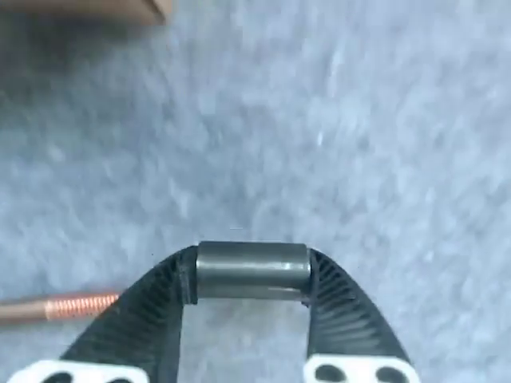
Operator: How wide should I open the fingers to get around the black sleeve?
Robot: 0.7 inches.
Operator: How far does the black sleeve extend at its longest?
Robot: 1.4 inches.
Operator: Depth of the black sleeve from the viewer?
Robot: 4.3 inches.
